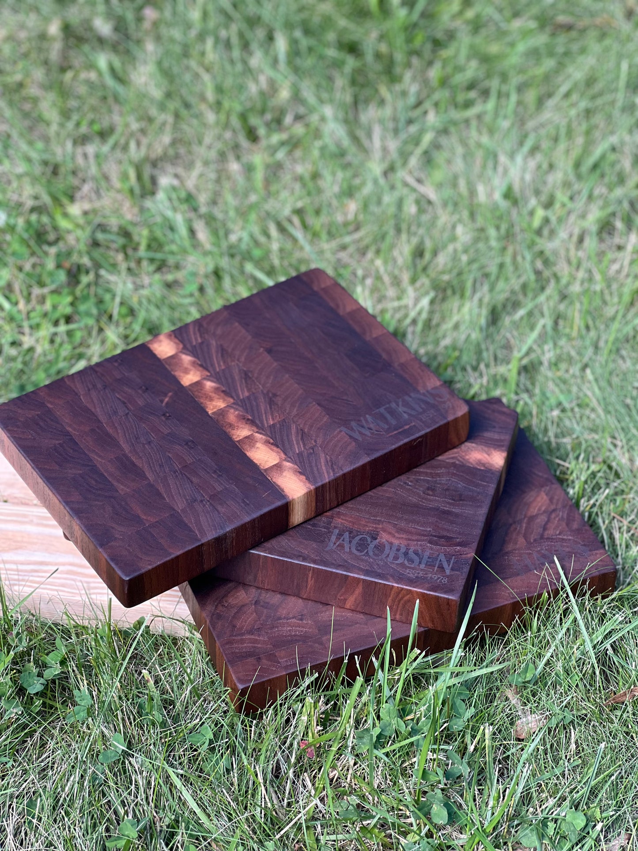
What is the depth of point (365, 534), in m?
1.88
